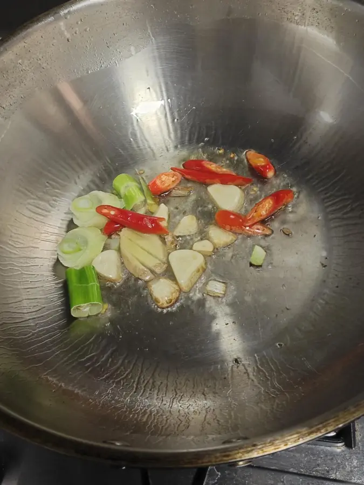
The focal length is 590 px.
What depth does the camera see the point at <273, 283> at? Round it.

0.32 metres

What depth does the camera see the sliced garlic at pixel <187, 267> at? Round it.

0.32 metres

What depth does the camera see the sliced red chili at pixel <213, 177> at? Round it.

0.35 metres

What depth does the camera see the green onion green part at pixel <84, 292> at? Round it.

0.31 metres

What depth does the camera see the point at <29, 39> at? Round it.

0.33 metres

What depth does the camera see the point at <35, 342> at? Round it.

0.30 metres

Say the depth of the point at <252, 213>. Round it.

0.33 metres

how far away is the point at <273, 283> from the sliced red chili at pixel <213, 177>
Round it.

0.07 metres

